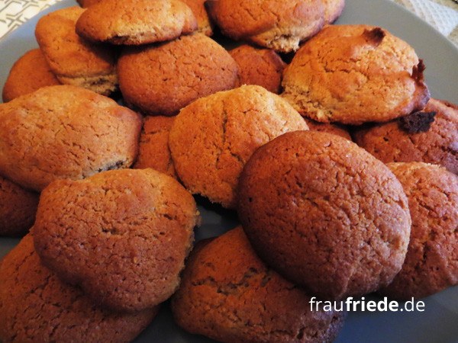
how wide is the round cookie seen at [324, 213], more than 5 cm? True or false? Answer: true
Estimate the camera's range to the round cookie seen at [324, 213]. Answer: The camera is 13.6 cm from the round cookie seen at [324, 213].
